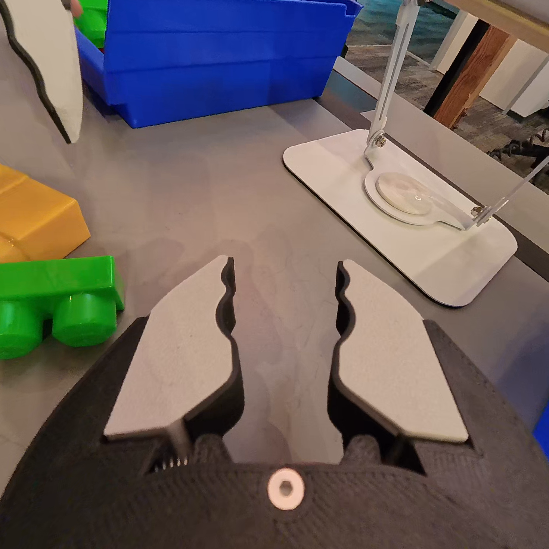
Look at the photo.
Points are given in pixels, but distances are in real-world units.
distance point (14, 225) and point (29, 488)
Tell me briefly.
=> 15.6cm
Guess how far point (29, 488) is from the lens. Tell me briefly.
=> Maybe 5.5cm.
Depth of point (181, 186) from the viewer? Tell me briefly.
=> Estimated at 25.4cm.
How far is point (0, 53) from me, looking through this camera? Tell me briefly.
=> 31.0cm from the camera.
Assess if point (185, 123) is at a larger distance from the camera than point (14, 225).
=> yes
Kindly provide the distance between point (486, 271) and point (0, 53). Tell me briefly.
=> About 50.9cm apart.
